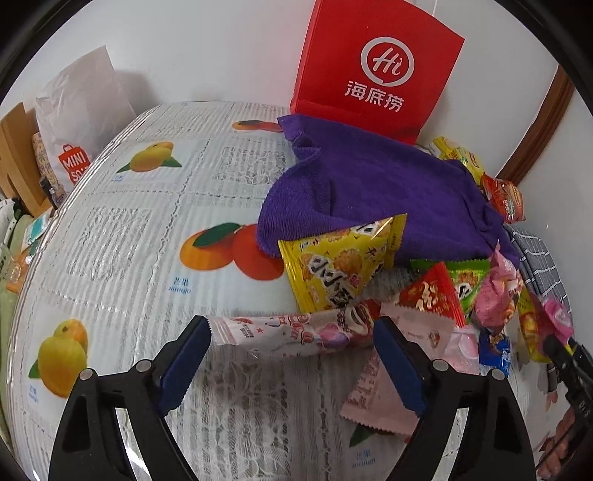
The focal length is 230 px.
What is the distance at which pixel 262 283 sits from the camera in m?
0.16

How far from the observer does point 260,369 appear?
0.13 metres

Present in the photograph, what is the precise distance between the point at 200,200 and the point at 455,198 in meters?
0.38

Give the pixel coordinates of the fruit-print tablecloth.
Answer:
[122, 236]

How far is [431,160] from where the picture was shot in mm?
307

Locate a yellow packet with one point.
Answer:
[339, 265]

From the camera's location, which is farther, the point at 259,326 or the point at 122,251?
the point at 122,251

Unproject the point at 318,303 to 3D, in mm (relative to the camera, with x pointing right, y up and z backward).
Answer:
(16, -29, -143)

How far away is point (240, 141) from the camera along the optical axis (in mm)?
265

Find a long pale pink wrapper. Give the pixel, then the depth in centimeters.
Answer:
(293, 331), 12.4 centimeters

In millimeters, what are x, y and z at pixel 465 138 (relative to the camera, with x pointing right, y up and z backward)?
(446, 308, -402)

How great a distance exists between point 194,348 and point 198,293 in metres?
0.06

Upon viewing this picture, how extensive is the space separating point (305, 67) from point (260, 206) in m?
0.22

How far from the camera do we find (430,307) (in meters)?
0.14

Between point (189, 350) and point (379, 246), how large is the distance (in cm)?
11.5

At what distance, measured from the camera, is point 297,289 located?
5.83 inches

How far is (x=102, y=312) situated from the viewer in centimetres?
11.9

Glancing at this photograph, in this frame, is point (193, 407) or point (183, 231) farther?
point (183, 231)

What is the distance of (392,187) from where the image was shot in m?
0.26

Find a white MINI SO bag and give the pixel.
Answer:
(73, 121)

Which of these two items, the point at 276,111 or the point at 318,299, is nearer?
the point at 318,299
